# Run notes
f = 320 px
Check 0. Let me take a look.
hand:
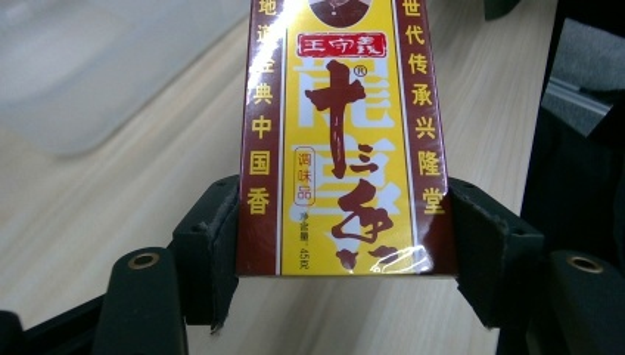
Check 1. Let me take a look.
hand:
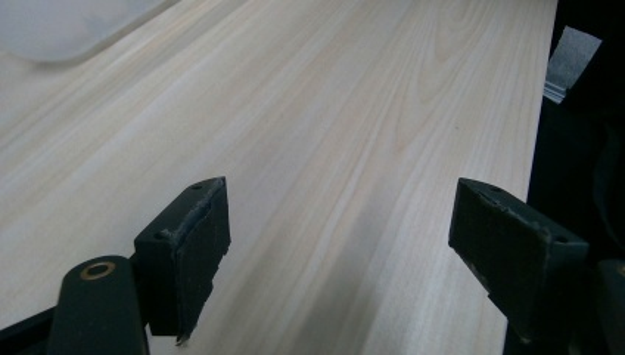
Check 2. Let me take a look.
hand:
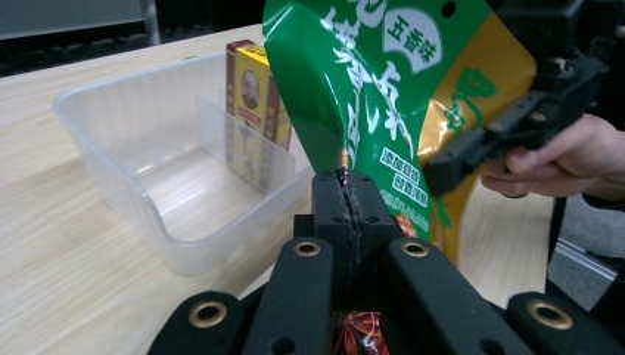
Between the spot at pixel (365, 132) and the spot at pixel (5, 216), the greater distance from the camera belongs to the spot at pixel (5, 216).
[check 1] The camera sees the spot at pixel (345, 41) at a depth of 0.204 m.
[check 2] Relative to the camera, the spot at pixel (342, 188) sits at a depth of 0.096 m.
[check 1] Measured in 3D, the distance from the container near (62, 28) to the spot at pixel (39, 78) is 0.035 m.
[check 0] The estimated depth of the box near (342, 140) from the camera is 0.090 m.
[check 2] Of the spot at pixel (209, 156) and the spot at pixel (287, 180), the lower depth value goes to the spot at pixel (287, 180).
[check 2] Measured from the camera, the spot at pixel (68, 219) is 0.251 m away.
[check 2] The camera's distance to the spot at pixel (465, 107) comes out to 0.187 m.
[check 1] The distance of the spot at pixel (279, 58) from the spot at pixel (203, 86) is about 0.048 m.
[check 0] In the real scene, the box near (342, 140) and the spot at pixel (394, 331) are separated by 0.106 m, point to point.
